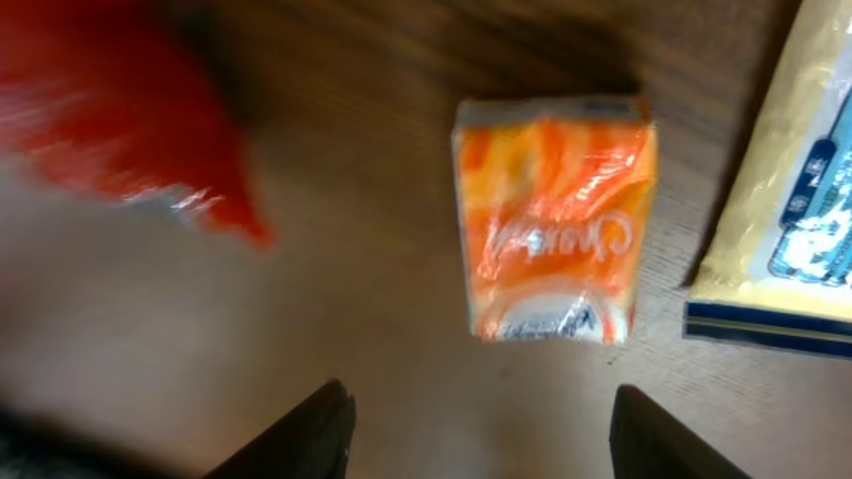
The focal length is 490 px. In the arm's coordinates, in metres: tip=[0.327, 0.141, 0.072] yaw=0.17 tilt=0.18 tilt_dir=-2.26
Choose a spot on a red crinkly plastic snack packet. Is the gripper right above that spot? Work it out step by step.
Red crinkly plastic snack packet: at (115, 124)
Spot straight below the gripper: (502, 266)
Offset right in the image ≈ -0.097 m
Offset up in the image ≈ 0.039 m
Image right, in the arm's axes = (cos(yaw), sin(yaw)) = (cos(0.17), sin(0.17)) = (0.986, 0.169)
Image up, in the arm's axes = (-sin(yaw), cos(yaw)) = (-0.169, 0.986)
Move = offset right * image right + offset up * image up = -0.097 * (0.986, 0.169) + 0.039 * (-0.169, 0.986) = (-0.102, 0.022) m
Goal = tip + move = (0.327, 0.141) + (-0.102, 0.022) = (0.225, 0.163) m
Length of the move = sqrt((-0.102)^2 + 0.022^2) = 0.104 m
Lined up (within 0.02 m)? 0.104 >= 0.02, so no
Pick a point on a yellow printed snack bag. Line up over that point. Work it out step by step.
Yellow printed snack bag: at (554, 154)
Spot straight below the gripper: (502, 266)
Offset right in the image ≈ 0.011 m
Offset up in the image ≈ 0.032 m
Image right, in the arm's axes = (cos(yaw), sin(yaw)) = (cos(0.17), sin(0.17)) = (0.986, 0.169)
Image up, in the arm's axes = (-sin(yaw), cos(yaw)) = (-0.169, 0.986)
Move = offset right * image right + offset up * image up = 0.011 * (0.986, 0.169) + 0.032 * (-0.169, 0.986) = (0.005, 0.033) m
Goal = tip + move = (0.327, 0.141) + (0.005, 0.033) = (0.332, 0.174) m
Length of the move = sqrt(0.005^2 + 0.033^2) = 0.033 m
Lined up before moving (within 0.02 m)? 0.033 >= 0.02, so no
